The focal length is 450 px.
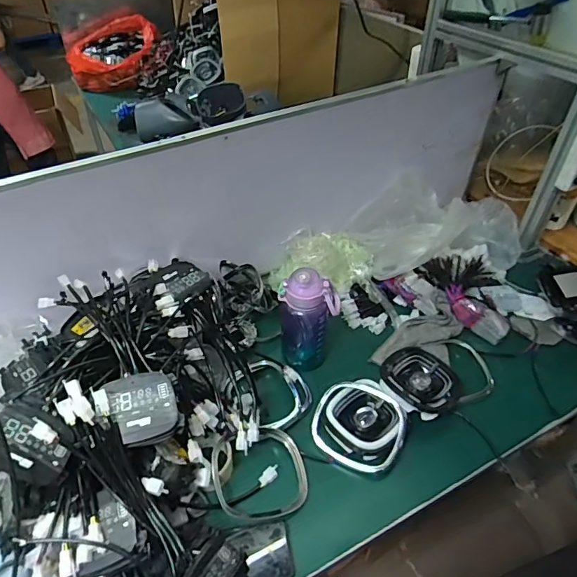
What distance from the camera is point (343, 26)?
180.4 centimetres

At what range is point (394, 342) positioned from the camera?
0.95 meters

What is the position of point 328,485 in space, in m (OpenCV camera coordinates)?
(0.062, 0.326, 0.768)

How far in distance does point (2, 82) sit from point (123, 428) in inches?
73.21

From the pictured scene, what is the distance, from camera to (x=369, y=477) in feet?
2.56

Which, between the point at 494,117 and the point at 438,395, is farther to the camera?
the point at 494,117

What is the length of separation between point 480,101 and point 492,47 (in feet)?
0.51

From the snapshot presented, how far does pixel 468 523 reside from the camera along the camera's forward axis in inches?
55.98

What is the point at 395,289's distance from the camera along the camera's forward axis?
40.82 inches

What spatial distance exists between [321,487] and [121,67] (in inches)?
75.24

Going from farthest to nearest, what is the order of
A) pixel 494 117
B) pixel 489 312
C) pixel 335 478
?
pixel 494 117
pixel 489 312
pixel 335 478

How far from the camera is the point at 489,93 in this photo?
1135mm

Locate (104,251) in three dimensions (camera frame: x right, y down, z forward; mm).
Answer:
(-368, -75, 861)

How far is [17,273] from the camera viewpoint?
2.555 feet

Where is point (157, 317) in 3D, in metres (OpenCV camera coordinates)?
(-0.233, 0.050, 0.775)

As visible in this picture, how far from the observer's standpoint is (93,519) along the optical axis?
0.58 m

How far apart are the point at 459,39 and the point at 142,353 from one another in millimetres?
1149

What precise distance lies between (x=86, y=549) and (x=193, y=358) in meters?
0.30

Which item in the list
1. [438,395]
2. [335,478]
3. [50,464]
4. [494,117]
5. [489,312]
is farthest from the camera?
[494,117]

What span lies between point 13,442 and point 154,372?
0.20 m

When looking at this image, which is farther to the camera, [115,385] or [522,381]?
[522,381]

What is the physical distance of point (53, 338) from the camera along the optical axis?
66.1cm

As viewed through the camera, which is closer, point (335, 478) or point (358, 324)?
point (335, 478)
